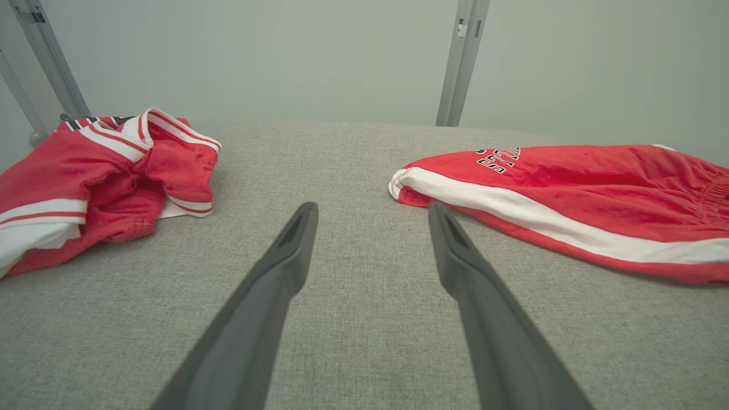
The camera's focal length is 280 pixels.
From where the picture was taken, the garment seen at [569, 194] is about 241 mm away.
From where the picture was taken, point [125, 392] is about 142 mm away.
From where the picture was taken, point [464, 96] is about 728 mm away.
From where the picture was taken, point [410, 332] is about 173 mm away.
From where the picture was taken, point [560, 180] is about 265 mm away.
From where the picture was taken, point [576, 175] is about 260 mm away.
